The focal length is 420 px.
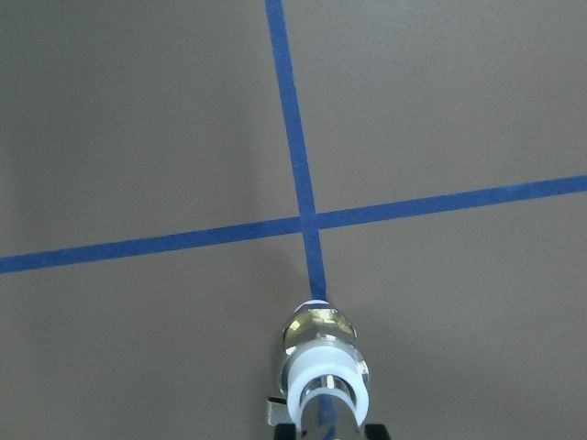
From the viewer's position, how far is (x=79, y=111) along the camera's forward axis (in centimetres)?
25.4

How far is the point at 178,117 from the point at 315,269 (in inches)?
4.89

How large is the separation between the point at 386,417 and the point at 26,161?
275mm

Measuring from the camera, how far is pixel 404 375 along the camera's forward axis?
0.877ft

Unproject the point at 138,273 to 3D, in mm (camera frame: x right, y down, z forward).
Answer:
(-96, 34, 262)

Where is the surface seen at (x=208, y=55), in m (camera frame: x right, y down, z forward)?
(-0.050, -0.097, 0.251)

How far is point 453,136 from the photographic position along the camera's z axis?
25.5 centimetres

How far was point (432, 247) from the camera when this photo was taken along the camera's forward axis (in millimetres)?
261

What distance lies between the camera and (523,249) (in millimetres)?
260

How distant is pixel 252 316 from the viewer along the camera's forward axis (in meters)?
0.265

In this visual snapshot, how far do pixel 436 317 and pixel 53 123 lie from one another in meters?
0.262

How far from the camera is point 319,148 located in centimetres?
25.6

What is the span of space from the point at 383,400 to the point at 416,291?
73mm

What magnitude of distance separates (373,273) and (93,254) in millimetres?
174

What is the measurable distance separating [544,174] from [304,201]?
0.147 metres

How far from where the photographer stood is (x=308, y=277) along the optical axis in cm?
26.2

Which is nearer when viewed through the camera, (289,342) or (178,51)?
(289,342)

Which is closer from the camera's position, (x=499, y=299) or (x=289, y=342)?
(x=289, y=342)

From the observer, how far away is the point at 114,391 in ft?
0.882

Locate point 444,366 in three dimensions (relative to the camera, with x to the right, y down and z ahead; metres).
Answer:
(0.095, 0.093, 0.267)
